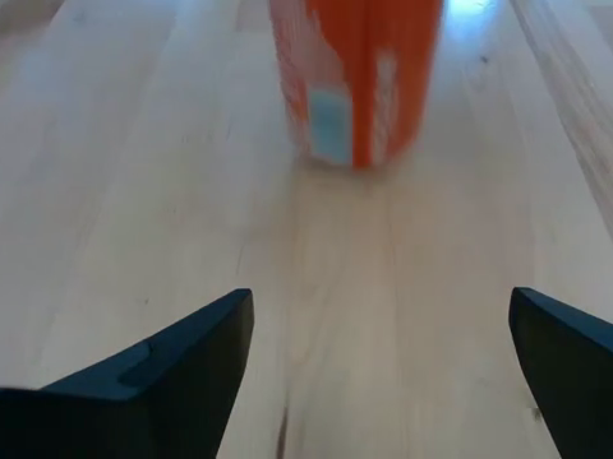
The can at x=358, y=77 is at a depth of 158 millimeters.
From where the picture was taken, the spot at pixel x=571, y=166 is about 191 millimeters away.
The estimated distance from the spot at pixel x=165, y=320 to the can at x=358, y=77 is 123 millimeters.
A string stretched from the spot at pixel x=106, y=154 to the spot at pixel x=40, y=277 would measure 73 millimeters.
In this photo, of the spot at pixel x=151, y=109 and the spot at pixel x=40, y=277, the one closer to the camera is the spot at pixel x=40, y=277.
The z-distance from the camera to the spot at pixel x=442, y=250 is 174 millimeters.
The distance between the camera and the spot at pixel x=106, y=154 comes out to 229 millimeters.
